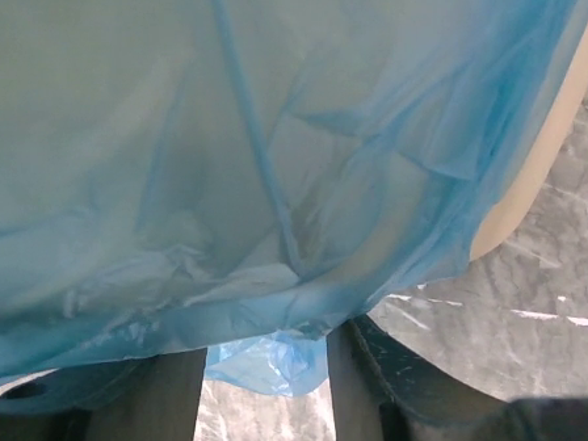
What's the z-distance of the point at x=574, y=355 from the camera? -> 211mm.
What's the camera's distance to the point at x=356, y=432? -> 91mm.
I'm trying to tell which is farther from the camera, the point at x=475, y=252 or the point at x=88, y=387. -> The point at x=475, y=252.
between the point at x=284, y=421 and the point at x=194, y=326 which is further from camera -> The point at x=284, y=421.
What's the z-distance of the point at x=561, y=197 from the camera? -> 220mm.
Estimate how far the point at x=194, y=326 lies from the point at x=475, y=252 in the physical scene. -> 152mm.
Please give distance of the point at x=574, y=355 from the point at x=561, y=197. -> 66mm.
